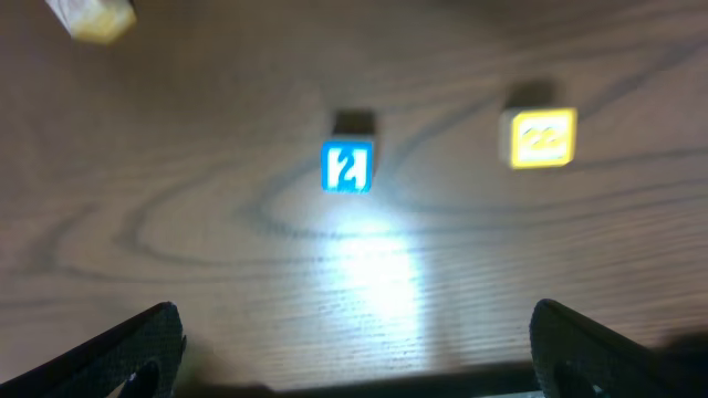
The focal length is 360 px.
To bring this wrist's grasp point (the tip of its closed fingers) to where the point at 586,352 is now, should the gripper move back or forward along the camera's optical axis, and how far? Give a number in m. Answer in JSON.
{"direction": "back", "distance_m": 0.025}

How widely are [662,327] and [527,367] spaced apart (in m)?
0.09

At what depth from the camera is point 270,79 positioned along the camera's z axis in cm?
23.5

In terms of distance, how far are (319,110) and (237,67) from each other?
6.1 centimetres

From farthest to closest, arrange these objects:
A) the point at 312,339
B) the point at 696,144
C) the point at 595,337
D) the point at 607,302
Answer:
the point at 312,339 > the point at 607,302 > the point at 696,144 > the point at 595,337

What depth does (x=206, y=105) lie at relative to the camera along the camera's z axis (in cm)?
24.6

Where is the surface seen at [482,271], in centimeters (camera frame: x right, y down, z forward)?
(9.3, 5.2, 25.3)

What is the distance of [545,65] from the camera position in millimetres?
210

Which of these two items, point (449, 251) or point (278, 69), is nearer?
point (278, 69)

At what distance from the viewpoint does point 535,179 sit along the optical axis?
23.0cm

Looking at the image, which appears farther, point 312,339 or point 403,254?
point 312,339

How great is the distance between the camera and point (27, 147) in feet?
0.91

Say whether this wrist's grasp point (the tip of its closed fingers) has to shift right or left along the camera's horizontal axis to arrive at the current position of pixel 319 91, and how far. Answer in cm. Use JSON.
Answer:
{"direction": "left", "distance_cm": 2.0}

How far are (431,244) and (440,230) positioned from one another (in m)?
0.01

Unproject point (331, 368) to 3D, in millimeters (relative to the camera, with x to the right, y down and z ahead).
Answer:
(-16, 142, 296)

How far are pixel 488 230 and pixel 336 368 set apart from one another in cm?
16.7

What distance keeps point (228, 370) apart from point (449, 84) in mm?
293

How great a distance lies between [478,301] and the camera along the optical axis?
0.26 m

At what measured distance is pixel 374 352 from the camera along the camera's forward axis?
0.937ft

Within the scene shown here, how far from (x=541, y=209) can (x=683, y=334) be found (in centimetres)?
13.6

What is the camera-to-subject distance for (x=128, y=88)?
0.25 m

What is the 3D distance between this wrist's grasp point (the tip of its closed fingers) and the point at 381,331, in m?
0.20

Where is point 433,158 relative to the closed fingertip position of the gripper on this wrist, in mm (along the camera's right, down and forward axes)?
(54, -60, 140)

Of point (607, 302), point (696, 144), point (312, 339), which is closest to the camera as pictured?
point (696, 144)

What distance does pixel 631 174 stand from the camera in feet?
0.72

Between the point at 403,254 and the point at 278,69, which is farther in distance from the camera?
the point at 403,254

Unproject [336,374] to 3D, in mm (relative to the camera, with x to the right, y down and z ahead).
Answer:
(-12, 147, 297)
